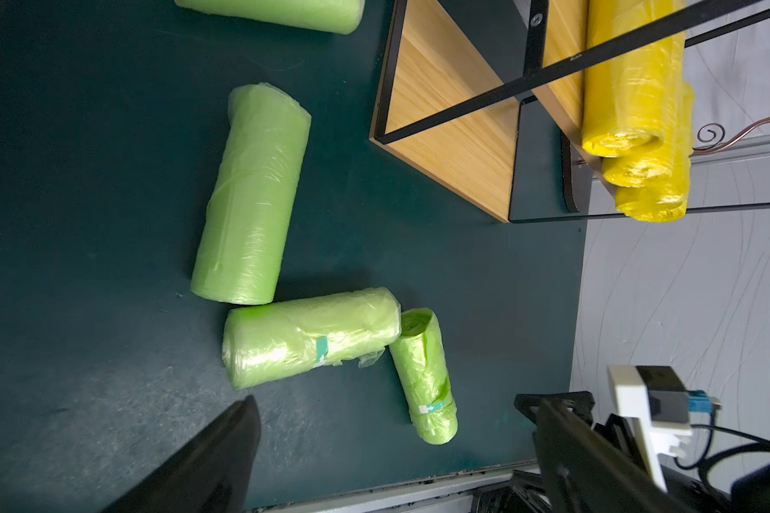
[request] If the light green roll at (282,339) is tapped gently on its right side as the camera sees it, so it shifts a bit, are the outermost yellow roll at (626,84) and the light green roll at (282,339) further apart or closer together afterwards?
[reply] further apart
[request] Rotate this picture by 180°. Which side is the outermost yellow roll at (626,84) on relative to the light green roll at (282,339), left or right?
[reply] left
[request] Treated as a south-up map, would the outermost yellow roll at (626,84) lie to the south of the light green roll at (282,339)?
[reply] yes
